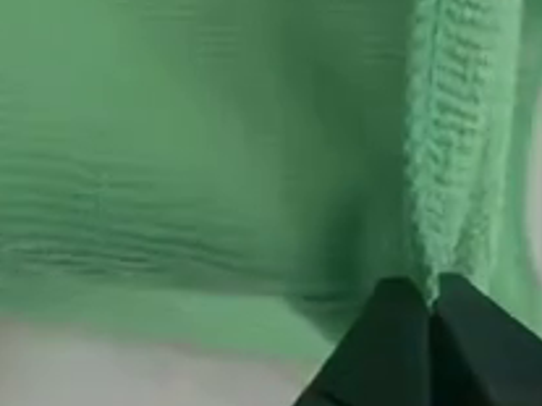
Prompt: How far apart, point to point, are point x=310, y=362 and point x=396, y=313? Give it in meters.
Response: 0.14

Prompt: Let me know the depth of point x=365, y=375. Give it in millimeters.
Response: 76

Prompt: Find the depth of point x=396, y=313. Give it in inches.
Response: 4

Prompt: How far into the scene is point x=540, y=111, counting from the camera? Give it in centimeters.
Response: 28

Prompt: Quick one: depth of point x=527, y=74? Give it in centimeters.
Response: 28

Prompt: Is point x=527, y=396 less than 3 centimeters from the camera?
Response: No.

